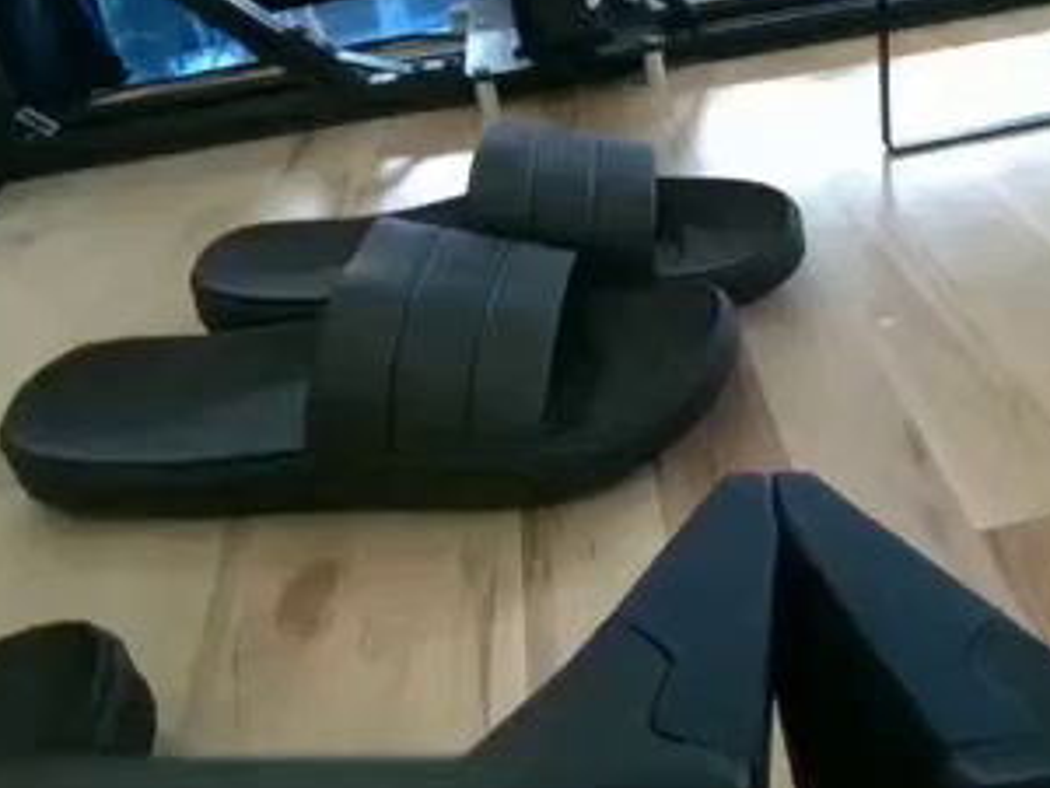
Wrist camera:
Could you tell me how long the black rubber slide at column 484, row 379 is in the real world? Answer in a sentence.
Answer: My estimate is 25.1 centimetres.
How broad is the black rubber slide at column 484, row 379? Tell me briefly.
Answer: Close to 8.8 centimetres.
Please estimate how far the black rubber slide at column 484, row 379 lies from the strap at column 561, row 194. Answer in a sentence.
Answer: My estimate is 10.7 centimetres.
